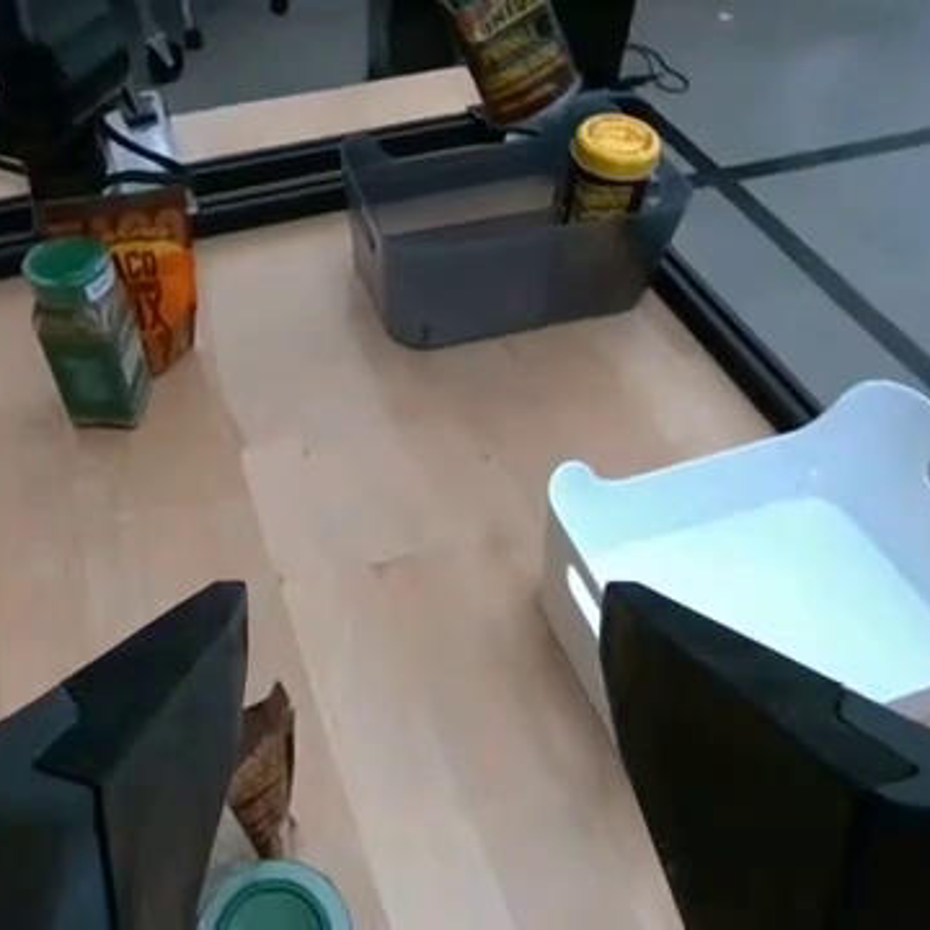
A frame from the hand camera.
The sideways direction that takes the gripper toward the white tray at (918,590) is right.
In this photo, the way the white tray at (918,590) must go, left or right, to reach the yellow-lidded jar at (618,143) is left.
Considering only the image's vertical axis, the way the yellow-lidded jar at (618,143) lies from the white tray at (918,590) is up.
